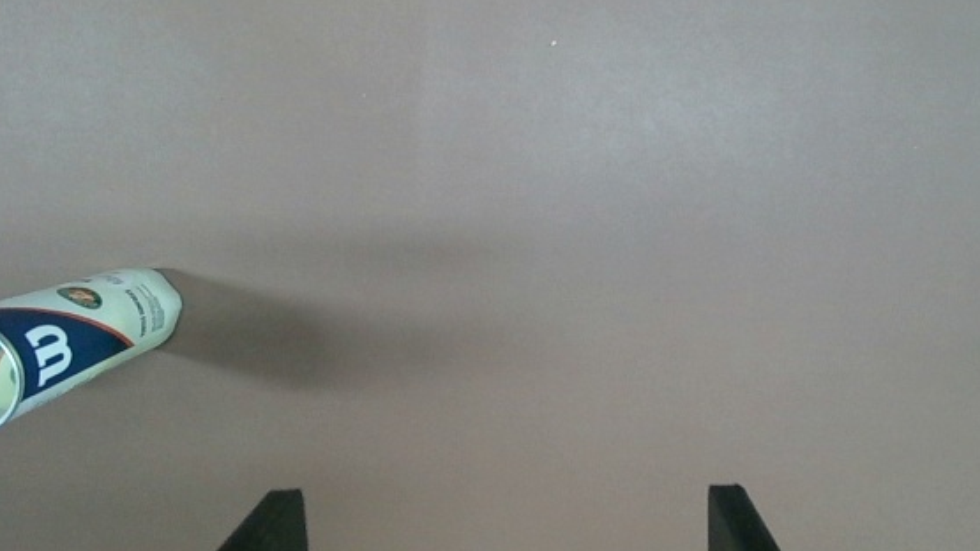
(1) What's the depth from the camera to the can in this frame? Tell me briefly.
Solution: 0.440 metres from the camera.
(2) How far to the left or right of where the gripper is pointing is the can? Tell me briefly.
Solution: For the can: 0.309 metres left.
